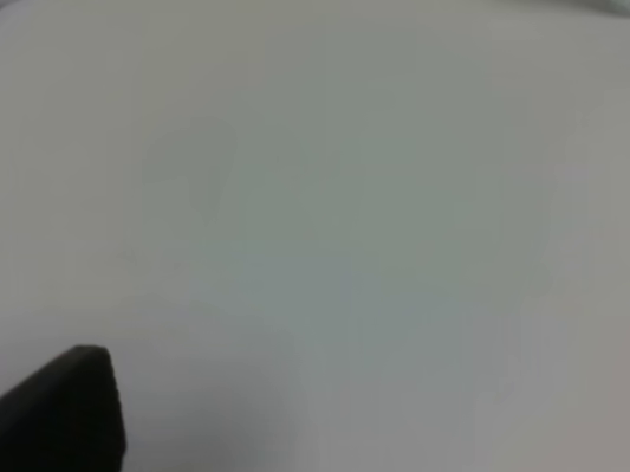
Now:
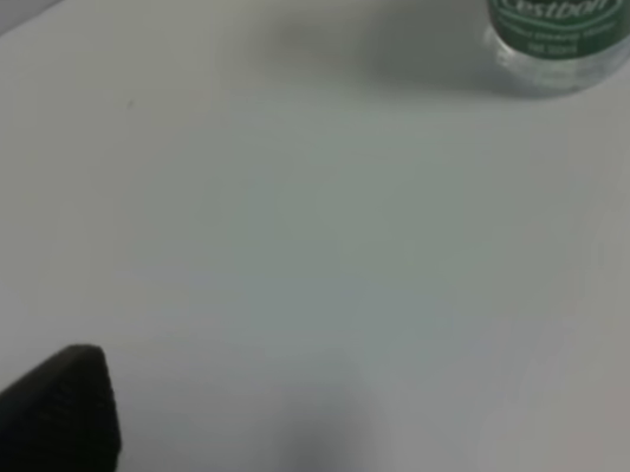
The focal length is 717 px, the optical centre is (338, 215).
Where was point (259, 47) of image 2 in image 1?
out of view
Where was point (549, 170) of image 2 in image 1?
[624, 65]
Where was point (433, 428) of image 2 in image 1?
[514, 211]
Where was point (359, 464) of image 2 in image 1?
[461, 226]
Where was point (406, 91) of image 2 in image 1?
[530, 1]
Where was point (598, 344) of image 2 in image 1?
out of view
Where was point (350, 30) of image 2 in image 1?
out of view
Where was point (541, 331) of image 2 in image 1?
[598, 162]
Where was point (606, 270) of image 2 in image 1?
out of view
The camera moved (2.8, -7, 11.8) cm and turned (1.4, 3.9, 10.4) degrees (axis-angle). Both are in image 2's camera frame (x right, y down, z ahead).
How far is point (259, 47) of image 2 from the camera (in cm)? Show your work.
In image 1: out of view, so can't triangulate
Depth ≈ 30.5 cm
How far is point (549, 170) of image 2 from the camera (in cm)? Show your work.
In image 1: (624, 65)
Lens distortion: small
Without the rotation = (624, 65) rotated by (-1.4, -3.9, -10.4) degrees = (539, 43)
Disparity in y = 43 − 170 = -127 px
Pixels from centre = 43 − 215 = -172 px
Depth = (focal length × move down − pixels from centre × move ahead) / disparity = (717 × (-7) − (-172) × 11.8) / (-127) = (-5019 − (-2029.6)) / (-127) = -2989.4 / (-127) = 23.5 cm
